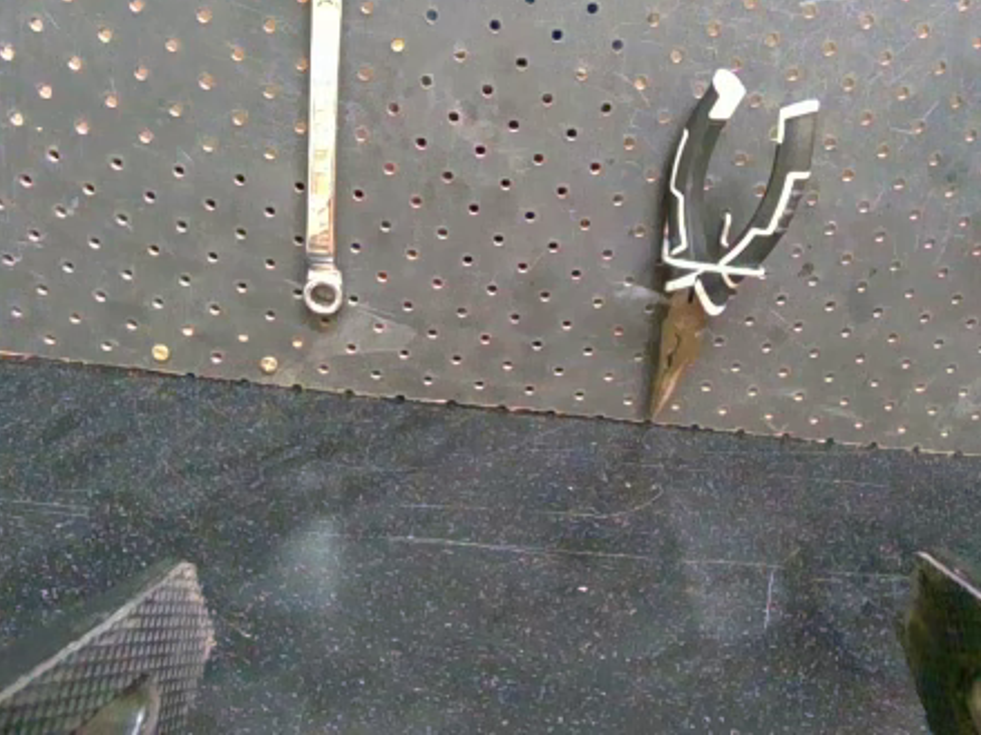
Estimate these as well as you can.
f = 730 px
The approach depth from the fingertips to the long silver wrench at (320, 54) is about 9.4 inches.
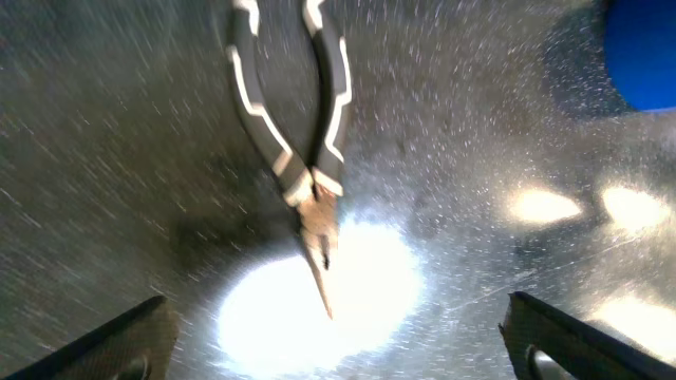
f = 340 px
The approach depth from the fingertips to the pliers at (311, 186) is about 3.3 inches.
